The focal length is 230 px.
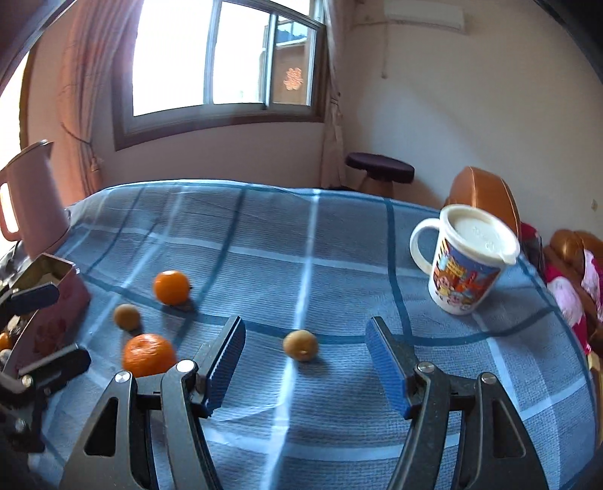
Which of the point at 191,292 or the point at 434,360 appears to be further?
the point at 191,292

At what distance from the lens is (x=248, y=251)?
275mm

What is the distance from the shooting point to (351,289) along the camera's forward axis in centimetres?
24.3

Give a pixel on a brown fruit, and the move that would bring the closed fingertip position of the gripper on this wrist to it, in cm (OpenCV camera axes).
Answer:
(300,345), offset (-0.4, 2.8, 3.6)

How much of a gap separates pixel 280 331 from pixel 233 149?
4.825ft

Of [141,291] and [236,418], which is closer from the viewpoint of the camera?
[236,418]

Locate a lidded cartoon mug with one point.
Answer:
(463, 264)

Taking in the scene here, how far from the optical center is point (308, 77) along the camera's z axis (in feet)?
5.436

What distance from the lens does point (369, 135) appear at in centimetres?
203.5

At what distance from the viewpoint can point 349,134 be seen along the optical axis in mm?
2144

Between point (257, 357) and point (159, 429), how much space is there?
10.0 cm

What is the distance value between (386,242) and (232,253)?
0.192 meters

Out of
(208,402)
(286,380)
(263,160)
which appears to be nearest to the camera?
(208,402)

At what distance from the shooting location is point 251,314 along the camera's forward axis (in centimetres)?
20.8

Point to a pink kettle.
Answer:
(34, 196)

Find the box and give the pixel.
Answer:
[61, 320]

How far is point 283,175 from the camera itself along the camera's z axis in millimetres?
1855

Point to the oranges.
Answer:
[148,355]

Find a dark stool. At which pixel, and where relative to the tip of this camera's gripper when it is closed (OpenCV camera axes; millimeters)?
(380,170), offset (605, -747, 1544)

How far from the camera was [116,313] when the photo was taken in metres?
0.163

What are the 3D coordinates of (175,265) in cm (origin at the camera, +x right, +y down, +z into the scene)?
(-15.5, 0.8, 24.7)

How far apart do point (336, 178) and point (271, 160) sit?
82.5 centimetres

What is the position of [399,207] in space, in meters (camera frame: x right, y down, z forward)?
(0.132, -0.072, 0.297)
